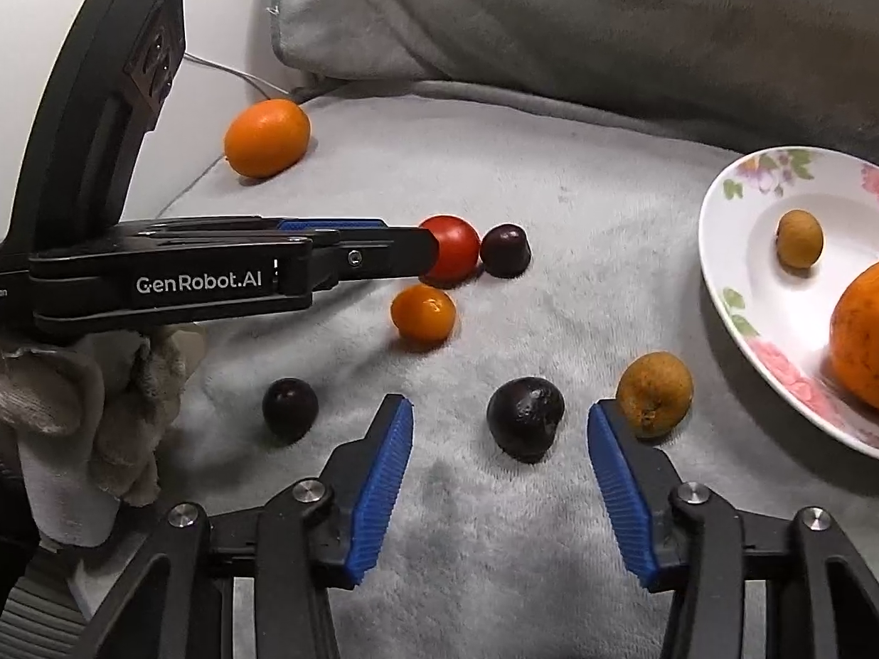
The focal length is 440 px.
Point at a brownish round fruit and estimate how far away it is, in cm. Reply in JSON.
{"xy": [656, 388], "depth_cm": 13.3}
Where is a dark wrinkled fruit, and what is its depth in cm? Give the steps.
Location: (525, 411)
Opposite edges: (509, 454), (537, 377)
Size in the image = sqrt((537 - 509)^2 + (454 - 377)^2) = 82 px
True size: about 2.8 cm
Distance from the camera = focal length * true size / size in the image = 440 * 2.8 / 82 = 15.0 cm
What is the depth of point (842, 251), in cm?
17.3
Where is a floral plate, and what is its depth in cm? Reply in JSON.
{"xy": [778, 311], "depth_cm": 16.0}
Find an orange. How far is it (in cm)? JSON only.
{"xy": [269, 138], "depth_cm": 29.6}
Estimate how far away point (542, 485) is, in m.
0.138
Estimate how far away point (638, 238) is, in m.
0.207
